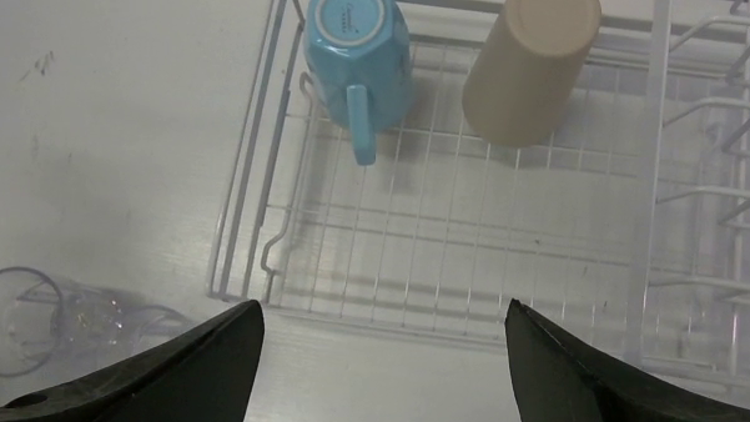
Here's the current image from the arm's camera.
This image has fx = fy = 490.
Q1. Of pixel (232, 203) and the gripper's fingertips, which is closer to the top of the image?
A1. Pixel (232, 203).

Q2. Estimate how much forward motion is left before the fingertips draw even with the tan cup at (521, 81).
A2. 22.2 centimetres.

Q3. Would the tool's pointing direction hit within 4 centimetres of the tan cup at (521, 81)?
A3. No.

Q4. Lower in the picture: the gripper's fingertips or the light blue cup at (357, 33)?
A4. The gripper's fingertips.

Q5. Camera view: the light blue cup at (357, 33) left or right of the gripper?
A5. Left.

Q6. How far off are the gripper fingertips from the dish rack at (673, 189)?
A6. 42.0 centimetres.

